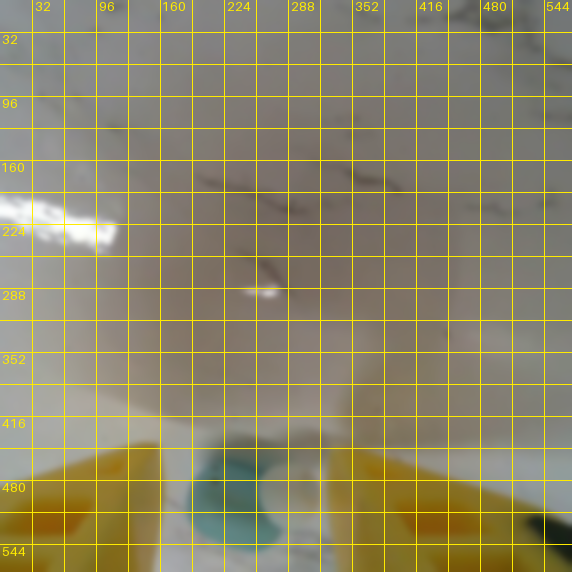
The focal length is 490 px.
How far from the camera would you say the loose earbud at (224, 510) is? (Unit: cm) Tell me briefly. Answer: Looks like 9.5 cm.
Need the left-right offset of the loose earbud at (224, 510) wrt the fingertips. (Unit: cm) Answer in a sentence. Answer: My estimate is 0.4 cm left.
